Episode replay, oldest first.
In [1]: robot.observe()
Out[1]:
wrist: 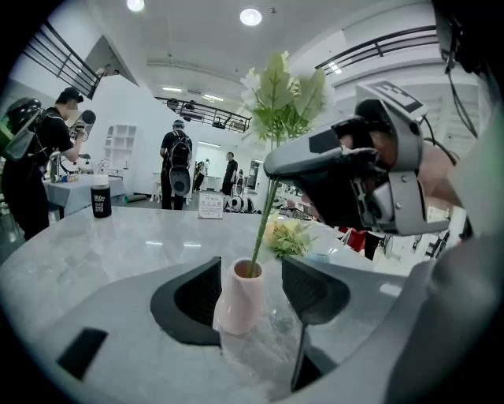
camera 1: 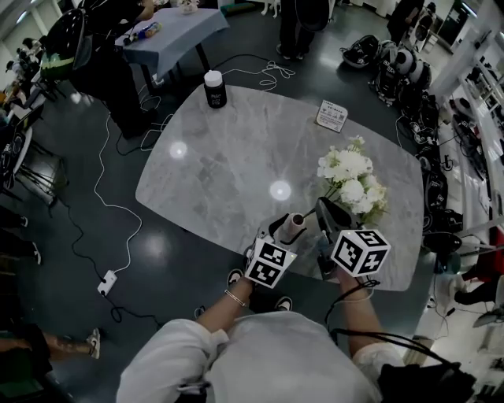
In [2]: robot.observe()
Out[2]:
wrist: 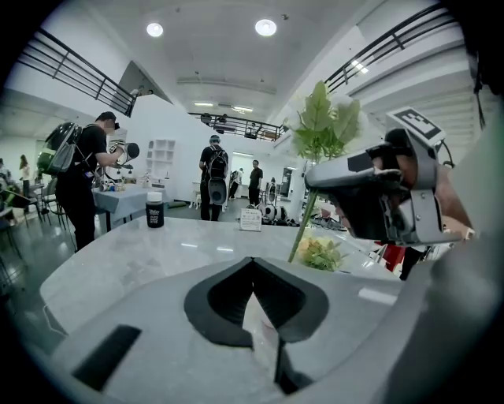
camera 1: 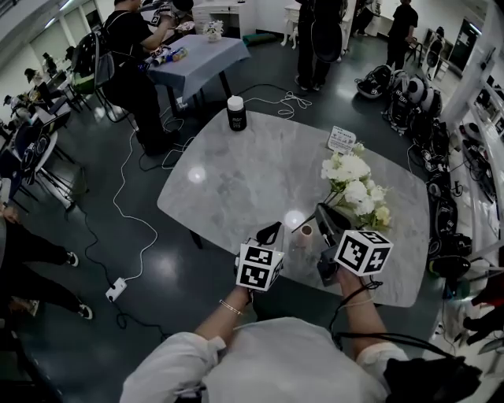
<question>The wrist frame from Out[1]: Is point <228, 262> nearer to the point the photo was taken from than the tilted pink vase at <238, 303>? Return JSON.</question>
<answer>{"answer": false}</answer>
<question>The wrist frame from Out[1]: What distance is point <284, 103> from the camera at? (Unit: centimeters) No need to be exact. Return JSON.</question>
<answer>{"answer_cm": 13}</answer>
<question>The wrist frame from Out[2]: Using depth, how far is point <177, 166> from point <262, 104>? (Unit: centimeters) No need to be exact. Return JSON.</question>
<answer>{"answer_cm": 488}</answer>
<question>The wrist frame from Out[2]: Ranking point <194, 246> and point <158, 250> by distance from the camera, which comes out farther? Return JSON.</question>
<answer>{"answer": "point <194, 246>"}</answer>
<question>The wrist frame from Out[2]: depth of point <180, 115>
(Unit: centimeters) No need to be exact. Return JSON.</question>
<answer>{"answer_cm": 283}</answer>
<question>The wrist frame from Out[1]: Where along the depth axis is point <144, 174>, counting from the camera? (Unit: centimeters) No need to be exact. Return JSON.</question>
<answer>{"answer_cm": 243}</answer>
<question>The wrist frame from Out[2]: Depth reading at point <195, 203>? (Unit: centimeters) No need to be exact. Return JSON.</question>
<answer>{"answer_cm": 318}</answer>
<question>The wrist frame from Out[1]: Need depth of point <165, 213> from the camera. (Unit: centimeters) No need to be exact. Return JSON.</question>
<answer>{"answer_cm": 48}</answer>
